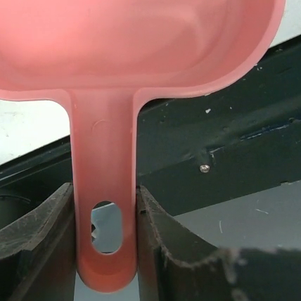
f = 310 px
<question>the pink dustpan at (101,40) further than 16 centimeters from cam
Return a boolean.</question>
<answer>false</answer>
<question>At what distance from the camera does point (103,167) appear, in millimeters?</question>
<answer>120 millimeters</answer>
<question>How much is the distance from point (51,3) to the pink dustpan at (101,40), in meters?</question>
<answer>0.026 meters</answer>
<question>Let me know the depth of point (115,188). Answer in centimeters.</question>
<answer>12.3 centimeters</answer>
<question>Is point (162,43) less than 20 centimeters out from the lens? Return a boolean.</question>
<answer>true</answer>
